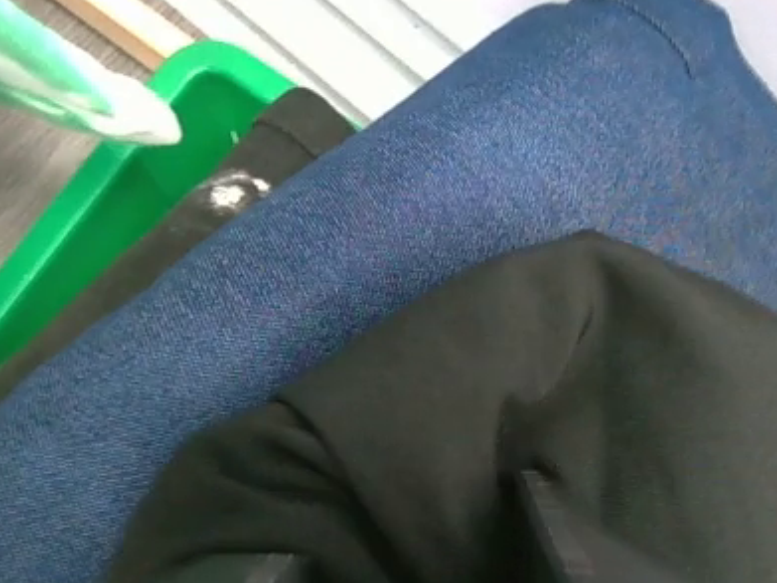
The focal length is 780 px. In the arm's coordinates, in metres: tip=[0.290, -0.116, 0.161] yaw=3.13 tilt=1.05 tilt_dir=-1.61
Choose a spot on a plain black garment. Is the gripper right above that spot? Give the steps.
Plain black garment: at (297, 130)
Spot straight below the gripper: (429, 493)
Gap right in the picture ≈ -0.037 m
Gap up in the picture ≈ 0.103 m
Picture right, in the arm's axes = (cos(yaw), sin(yaw)) = (cos(3.13), sin(3.13)) = (-1.000, 0.012)
Picture up, in the arm's axes = (-sin(yaw), cos(yaw)) = (-0.012, -1.000)
Move = gap right × picture right + gap up × picture up = -0.037 × (-1.000, 0.012) + 0.103 × (-0.012, -1.000) = (0.036, -0.103) m
Goal = tip + move = (0.290, -0.116) + (0.036, -0.103) = (0.326, -0.219) m
Distance to move = √(0.036² + (-0.103)²) = 0.109 m
Lined up (within 0.02 m)? 0.109 ≥ 0.02, so no
